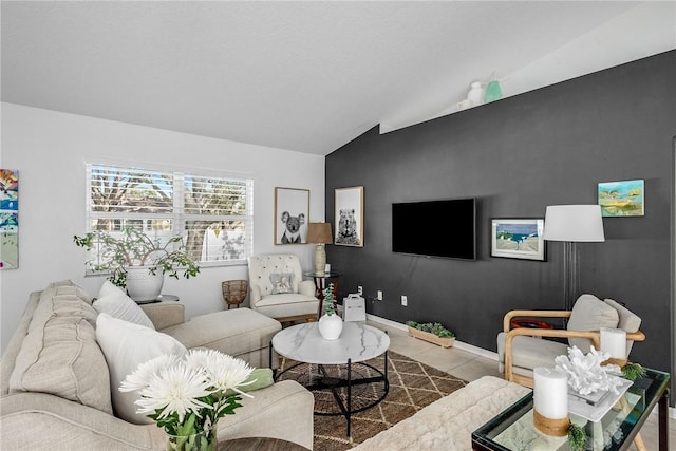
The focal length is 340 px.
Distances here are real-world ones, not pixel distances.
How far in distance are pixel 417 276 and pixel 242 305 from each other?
7.60ft

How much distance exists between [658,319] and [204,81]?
4089 mm

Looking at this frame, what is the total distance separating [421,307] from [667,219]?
233 cm

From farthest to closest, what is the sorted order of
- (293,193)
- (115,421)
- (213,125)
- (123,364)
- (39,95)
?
1. (293,193)
2. (213,125)
3. (39,95)
4. (123,364)
5. (115,421)

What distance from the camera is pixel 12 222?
9.93 ft

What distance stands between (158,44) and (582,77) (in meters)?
3.40

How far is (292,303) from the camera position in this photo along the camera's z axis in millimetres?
3949

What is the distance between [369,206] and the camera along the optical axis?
15.4 feet

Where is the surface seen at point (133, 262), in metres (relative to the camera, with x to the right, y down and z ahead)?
(-2.19, 0.40, 3.63)

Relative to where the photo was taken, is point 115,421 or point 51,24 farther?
point 51,24

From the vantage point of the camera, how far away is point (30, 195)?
10.3 ft

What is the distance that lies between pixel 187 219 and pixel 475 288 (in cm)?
339

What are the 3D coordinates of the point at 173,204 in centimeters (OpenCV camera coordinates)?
(-194, -25, 401)

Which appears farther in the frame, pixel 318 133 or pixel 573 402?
pixel 318 133

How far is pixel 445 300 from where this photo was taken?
3779 millimetres

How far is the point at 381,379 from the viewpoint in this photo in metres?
2.66

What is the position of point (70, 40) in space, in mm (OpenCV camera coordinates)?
(-1893, -1307, 2396)

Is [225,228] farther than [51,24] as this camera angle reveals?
Yes

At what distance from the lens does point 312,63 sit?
3016mm

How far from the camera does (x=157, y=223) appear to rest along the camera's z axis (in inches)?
154

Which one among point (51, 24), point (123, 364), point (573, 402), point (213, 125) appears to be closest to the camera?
point (123, 364)

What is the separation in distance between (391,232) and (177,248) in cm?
262

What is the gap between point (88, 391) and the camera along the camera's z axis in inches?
40.9
